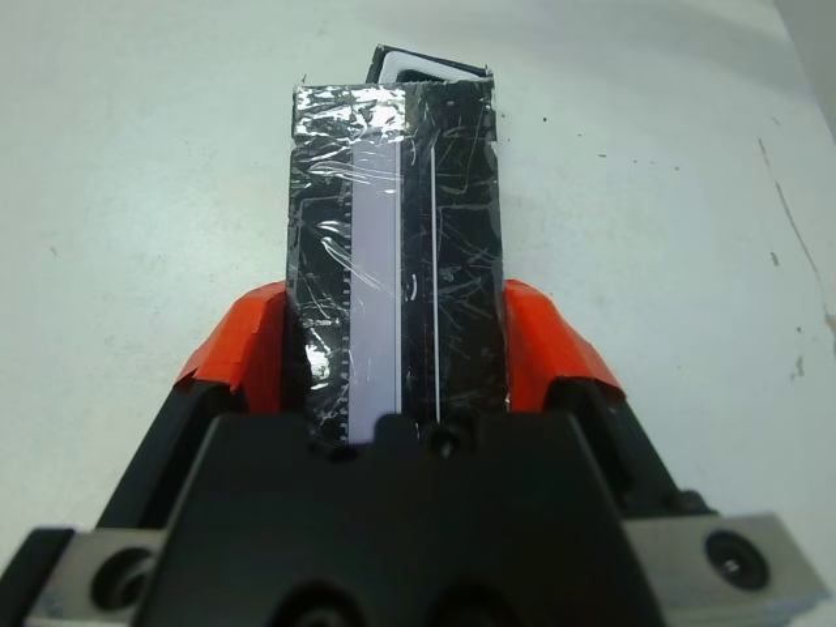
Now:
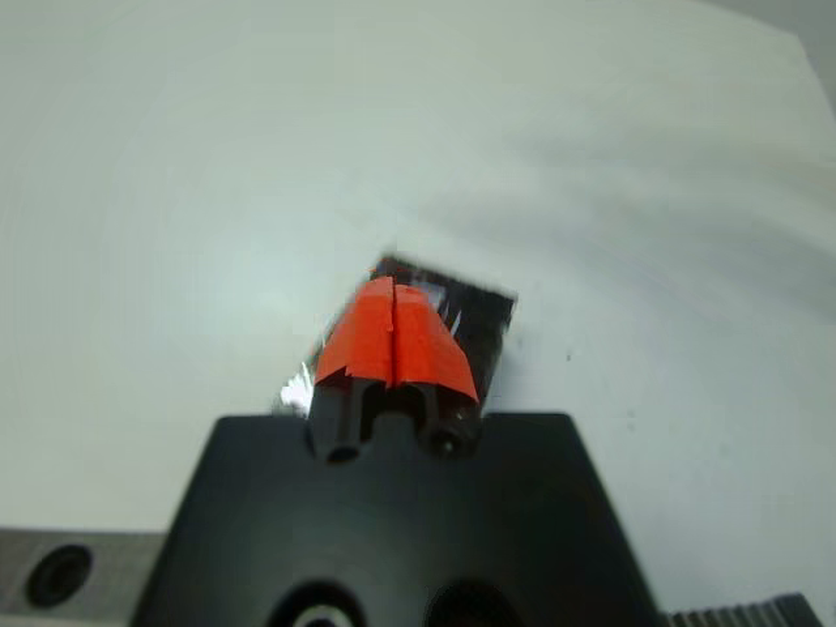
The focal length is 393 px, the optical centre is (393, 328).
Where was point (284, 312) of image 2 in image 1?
[257, 116]
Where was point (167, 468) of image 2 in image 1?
[203, 265]
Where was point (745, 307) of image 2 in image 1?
[674, 55]
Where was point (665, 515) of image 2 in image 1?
[642, 214]
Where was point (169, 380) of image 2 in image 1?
[165, 195]
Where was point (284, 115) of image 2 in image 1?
out of view
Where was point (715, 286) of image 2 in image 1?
[647, 41]
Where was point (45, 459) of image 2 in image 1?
[67, 287]
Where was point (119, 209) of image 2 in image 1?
[25, 50]
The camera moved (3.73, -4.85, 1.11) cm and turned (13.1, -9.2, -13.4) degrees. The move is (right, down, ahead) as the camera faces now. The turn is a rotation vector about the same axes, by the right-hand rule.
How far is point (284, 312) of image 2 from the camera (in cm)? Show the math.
In image 1: (257, 116)
Lens distortion: small
Corrected for the turn = (257, 116) rotated by (-13.1, 9.2, 13.4) degrees = (369, 210)
Parallax in y = 210 - 312 = -102 px
Pixels from centre = 210 - 328 = -118 px
Depth = (focal length · move down - pixels from centre · move ahead) / parallax = (393 · (-4.85) - (-118) · 1.11) / (-102) = (-1906.05 - (-130.98)) / (-102) = -1775.07 / (-102) = 17.4 cm
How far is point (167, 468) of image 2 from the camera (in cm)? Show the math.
In image 1: (203, 265)
Lens distortion: small
Corrected for the turn = (203, 265) rotated by (-13.1, 9.2, 13.4) degrees = (286, 324)
Parallax in y = 324 - 468 = -144 px
Pixels from centre = 324 - 328 = -4 px
Depth = (focal length · move down - pixels from centre · move ahead) / parallax = (393 · (-4.85) - (-4) · 1.11) / (-144) = (-1906.05 - (-4.44)) / (-144) = -1901.61 / (-144) = 13.2 cm
